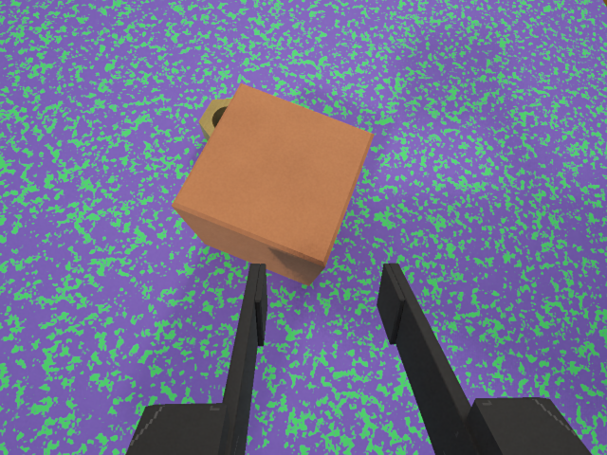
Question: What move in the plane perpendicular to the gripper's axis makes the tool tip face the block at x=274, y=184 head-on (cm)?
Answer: 1.6cm to the left / 2.6cm up

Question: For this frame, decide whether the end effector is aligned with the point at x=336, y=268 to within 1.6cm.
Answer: no

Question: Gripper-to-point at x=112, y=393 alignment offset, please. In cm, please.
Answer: 8.6cm to the left / 6.0cm down

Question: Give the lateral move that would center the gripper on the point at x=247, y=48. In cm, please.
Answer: 3.6cm to the left

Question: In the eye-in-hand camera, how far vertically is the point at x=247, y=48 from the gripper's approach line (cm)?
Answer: 6.8cm up

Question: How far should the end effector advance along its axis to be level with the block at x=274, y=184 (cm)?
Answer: about 2.2cm

